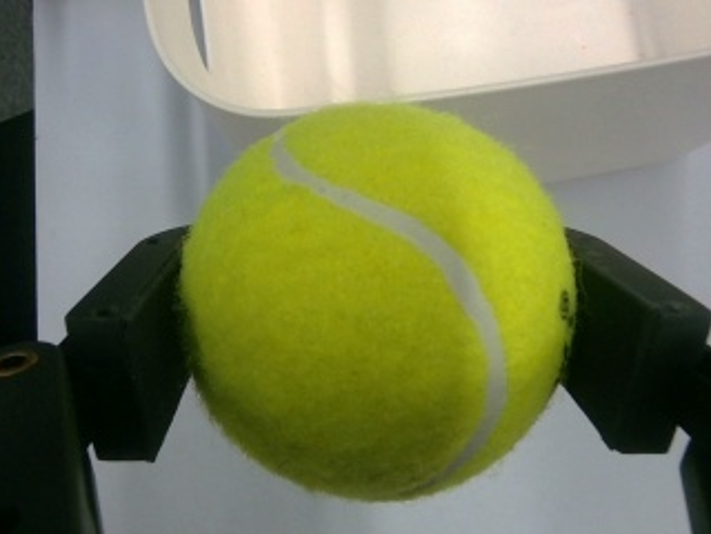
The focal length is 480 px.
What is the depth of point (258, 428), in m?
0.07
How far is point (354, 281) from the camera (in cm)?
6.8
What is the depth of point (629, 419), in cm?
7.6
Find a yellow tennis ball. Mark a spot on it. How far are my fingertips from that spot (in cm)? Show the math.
Where the fingertips would meet: pixel (368, 294), depth ≈ 11.2 cm
Yellow tennis ball: pixel (376, 301), depth ≈ 6.8 cm
Forward = object depth − fingertip depth = 6.8 − 11.2 = -4.4 cm
Right of the fingertips ≈ -0.2 cm
Down from the fingertips ≈ -0.2 cm
Total distance = √(forward² + right² + down²) = √((-4.4)² + (-0.2)² + (-0.2)²) = 4.4 cm
